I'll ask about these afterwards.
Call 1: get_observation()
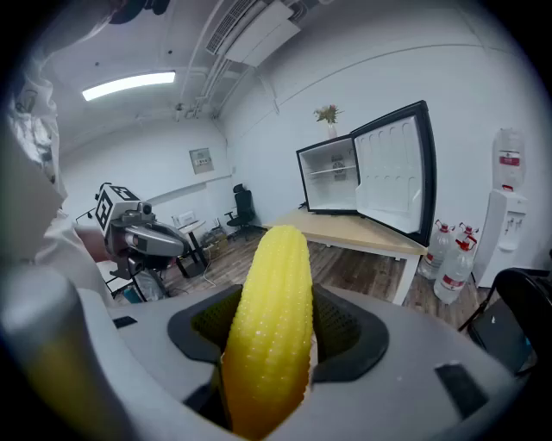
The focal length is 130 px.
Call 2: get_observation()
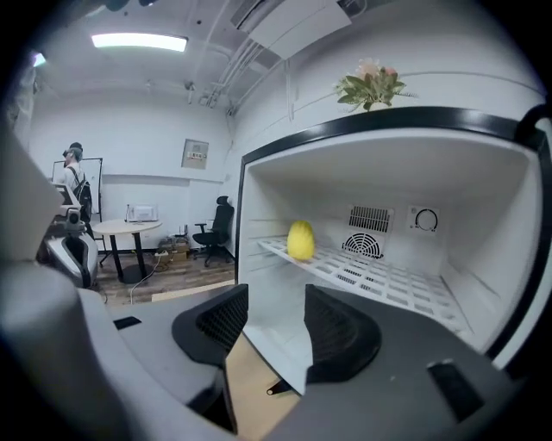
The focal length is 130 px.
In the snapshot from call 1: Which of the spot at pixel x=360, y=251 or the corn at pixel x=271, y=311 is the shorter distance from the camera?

The corn at pixel x=271, y=311.

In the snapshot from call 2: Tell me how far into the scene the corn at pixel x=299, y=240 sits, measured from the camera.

About 20 cm.

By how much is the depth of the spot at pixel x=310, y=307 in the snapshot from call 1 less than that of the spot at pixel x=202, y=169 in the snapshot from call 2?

213 cm.

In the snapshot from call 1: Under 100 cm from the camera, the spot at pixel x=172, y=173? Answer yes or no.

No.

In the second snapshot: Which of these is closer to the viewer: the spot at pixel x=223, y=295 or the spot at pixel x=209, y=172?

The spot at pixel x=223, y=295.

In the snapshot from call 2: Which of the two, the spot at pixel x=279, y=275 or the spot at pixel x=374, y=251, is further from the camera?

The spot at pixel x=279, y=275.

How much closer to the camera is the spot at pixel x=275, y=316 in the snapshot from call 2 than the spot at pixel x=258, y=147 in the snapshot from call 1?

178 cm.

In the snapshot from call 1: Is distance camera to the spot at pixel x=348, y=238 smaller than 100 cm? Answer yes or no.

Yes.

